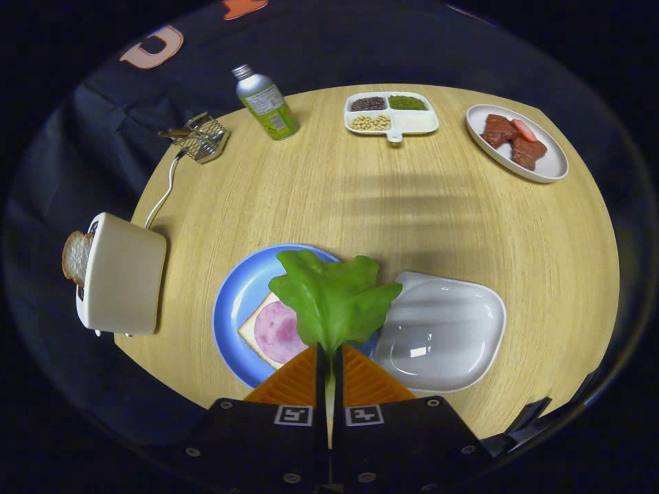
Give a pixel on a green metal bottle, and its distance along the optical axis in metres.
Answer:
(266, 103), 0.292 metres

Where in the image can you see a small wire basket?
[202, 137]

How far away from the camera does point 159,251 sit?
0.355 m

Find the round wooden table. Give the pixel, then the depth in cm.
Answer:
(379, 199), 29.6 cm

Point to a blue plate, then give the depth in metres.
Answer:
(233, 317), 0.284 metres

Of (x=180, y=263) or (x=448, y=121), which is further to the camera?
(x=180, y=263)

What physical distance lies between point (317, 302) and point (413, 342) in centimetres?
14.6

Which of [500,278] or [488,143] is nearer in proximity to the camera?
[500,278]

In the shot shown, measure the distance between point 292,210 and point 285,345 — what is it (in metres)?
0.216

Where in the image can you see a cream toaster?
(121, 276)

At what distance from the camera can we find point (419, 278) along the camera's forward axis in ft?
0.799

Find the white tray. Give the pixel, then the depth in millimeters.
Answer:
(443, 331), 215 millimeters

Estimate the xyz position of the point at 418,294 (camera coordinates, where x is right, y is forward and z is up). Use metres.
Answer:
(0.101, 0.237, -0.062)

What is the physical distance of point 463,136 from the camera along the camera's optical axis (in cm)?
28.9

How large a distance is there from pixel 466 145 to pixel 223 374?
57.6 cm

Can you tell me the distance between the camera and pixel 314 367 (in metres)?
0.108

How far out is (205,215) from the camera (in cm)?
38.7

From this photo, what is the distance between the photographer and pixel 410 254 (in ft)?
0.857

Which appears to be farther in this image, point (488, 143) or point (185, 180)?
point (185, 180)

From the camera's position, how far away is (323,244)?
298mm

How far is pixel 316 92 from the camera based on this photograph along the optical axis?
0.447m

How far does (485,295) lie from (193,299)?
0.437m

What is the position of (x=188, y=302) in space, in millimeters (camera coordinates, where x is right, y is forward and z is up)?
(-250, 331, -111)
